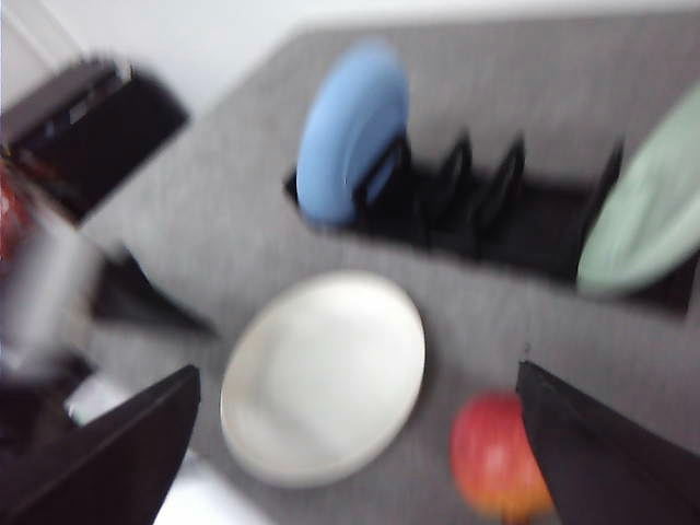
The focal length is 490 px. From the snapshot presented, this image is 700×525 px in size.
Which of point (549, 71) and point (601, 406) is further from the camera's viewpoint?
point (549, 71)

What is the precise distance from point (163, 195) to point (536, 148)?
1.879 feet

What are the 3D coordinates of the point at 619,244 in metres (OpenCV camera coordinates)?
(0.212, -0.014, 0.406)

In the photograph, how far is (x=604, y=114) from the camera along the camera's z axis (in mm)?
538

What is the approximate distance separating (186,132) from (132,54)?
3.040 feet

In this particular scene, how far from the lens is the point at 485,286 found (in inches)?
18.23

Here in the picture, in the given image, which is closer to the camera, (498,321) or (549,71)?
(498,321)

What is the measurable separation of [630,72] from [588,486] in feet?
1.95

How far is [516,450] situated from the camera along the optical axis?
29.6 cm

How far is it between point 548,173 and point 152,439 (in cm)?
49.8

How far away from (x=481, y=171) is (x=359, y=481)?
346 millimetres

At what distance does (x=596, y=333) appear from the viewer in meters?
0.40

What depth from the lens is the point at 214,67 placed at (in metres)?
1.40

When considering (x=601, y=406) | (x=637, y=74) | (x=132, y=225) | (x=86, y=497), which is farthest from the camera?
(x=132, y=225)

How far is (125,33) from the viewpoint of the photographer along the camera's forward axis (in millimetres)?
1539

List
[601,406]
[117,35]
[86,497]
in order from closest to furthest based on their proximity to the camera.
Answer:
[86,497] → [601,406] → [117,35]

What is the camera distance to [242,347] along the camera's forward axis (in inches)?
19.67

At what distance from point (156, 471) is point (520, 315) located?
375 mm

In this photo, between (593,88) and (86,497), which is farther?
(593,88)

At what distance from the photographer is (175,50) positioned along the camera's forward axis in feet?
4.77

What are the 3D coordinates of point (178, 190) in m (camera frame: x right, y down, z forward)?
(-0.289, -0.112, 0.793)

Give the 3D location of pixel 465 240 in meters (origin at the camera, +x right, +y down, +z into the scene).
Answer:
(0.102, -0.020, 0.476)

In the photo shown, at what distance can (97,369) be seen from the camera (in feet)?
1.97
